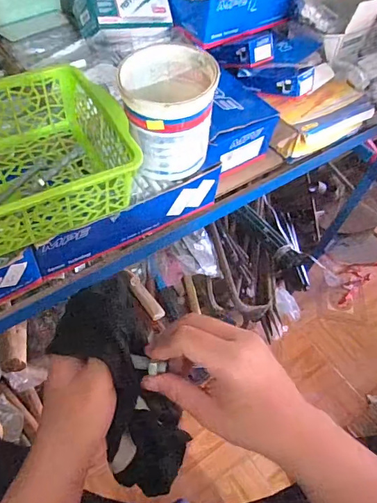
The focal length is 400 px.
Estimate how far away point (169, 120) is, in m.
0.48
